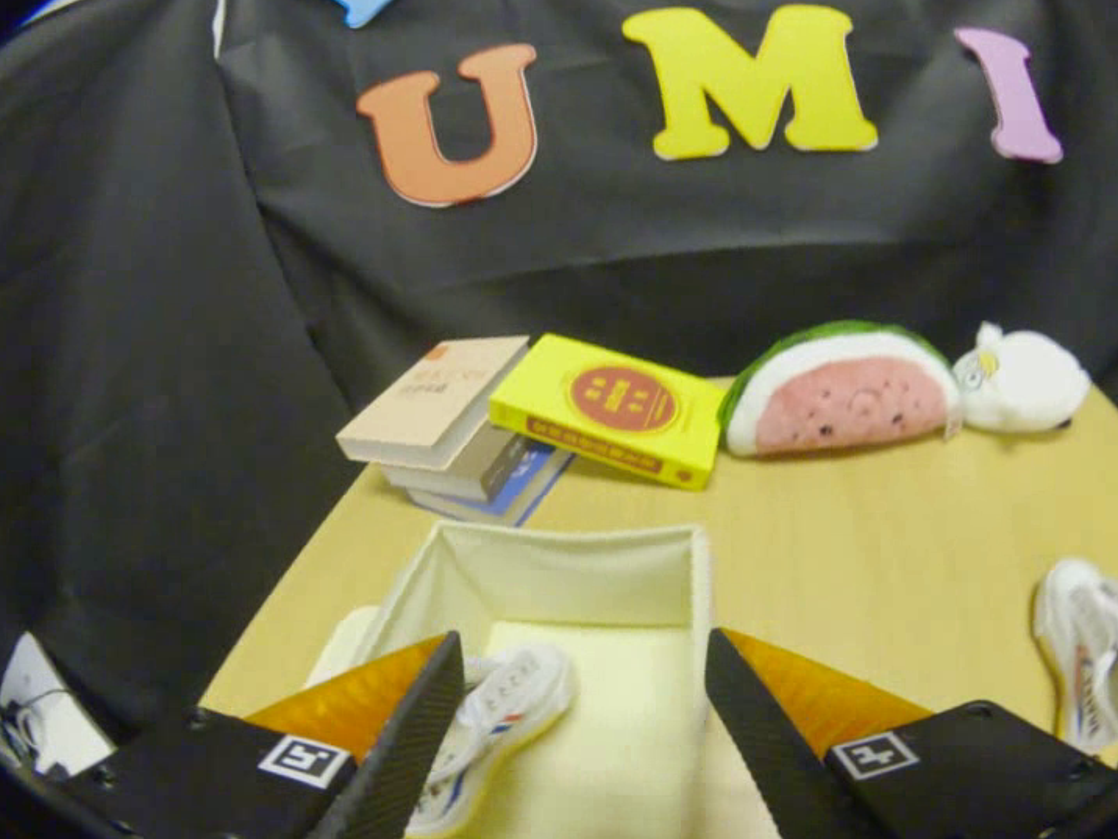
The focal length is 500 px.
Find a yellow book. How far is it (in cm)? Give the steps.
Location: (584, 397)
Endpoints: (507, 373), (717, 442)
Size in pixels = sqrt((717 - 507)^2 + (442 - 373)^2) = 221 px
Physical size ≈ 26.6 cm
Depth = focal length * physical size / size in pixels = 500 * 26.6 / 221 = 60.2 cm
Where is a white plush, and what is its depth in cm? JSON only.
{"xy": [1021, 378], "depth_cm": 45.4}
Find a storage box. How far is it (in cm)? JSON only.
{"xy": [612, 589], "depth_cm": 35.1}
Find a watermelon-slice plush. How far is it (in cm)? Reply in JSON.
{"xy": [848, 386], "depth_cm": 51.5}
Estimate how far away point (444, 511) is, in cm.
60.6
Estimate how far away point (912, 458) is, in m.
0.531
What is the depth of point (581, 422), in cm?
55.9
